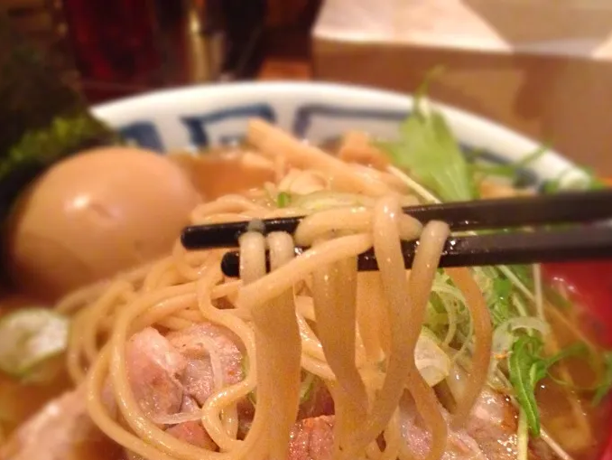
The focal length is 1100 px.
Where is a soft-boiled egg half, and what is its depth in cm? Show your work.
Pixel: (97, 219)
Opposite edges: (11, 262), (186, 173)
Size in the image = √((186 - 11)² + (262 - 173)²) = 196 px
True size ≈ 5.0 cm
Depth = focal length × true size / size in the image = 1100 × 5.0 / 196 = 28.1 cm
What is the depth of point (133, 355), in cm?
20.8
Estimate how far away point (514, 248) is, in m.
0.177
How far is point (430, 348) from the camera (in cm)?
19.5
